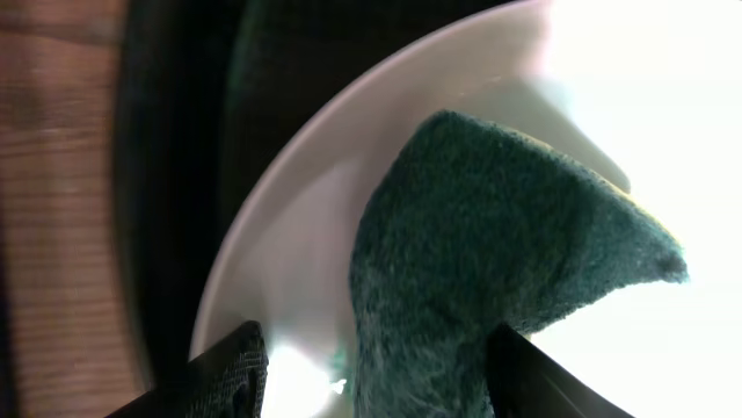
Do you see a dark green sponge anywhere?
yes

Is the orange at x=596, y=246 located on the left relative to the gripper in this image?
I don't see the orange anywhere in the frame.

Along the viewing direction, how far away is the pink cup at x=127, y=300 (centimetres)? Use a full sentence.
This image doesn't seem to have a pink cup in it.

